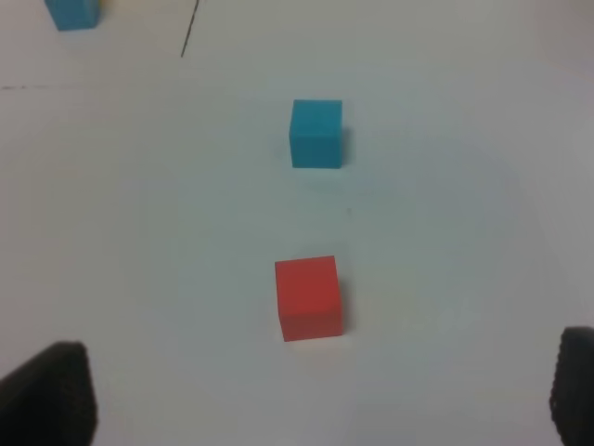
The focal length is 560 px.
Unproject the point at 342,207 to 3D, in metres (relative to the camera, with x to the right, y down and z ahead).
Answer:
(0.035, -0.013, 0.453)

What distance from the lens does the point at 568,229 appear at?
1.421 feet

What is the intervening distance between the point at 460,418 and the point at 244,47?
1.353ft

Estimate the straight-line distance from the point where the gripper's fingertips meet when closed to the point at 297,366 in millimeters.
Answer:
260

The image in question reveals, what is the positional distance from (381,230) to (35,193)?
0.286 metres

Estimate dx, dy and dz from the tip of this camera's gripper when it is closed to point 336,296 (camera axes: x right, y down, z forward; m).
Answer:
(0.021, 0.016, 0.236)

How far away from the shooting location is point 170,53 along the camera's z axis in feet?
1.912

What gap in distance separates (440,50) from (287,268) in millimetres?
325

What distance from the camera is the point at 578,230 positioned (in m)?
0.432

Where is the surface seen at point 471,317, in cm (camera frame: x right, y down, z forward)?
(11.8, 6.4, 39.0)

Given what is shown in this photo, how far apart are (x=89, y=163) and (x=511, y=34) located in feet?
1.423

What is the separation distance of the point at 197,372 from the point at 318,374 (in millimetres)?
80

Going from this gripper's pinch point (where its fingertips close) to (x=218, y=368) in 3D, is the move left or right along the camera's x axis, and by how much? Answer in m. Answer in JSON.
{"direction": "left", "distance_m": 0.055}

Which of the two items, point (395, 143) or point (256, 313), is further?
point (395, 143)

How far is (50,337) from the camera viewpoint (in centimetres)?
39.1

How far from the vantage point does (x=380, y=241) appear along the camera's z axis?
0.432m

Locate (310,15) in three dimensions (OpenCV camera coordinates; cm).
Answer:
(1.2, -22.6, 61.8)

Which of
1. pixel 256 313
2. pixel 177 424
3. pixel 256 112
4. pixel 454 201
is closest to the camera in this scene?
pixel 177 424

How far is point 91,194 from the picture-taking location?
46.9cm

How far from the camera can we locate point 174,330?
0.391 m

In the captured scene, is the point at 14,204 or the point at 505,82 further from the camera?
the point at 505,82

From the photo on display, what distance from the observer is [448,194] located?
1.501 feet

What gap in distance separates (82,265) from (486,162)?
33.5cm

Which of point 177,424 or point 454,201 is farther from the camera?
point 454,201

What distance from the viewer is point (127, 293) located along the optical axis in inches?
16.16

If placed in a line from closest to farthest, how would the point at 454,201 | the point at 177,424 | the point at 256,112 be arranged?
the point at 177,424
the point at 454,201
the point at 256,112

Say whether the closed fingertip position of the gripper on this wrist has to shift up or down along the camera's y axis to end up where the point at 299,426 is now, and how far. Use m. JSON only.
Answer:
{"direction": "down", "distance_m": 0.094}
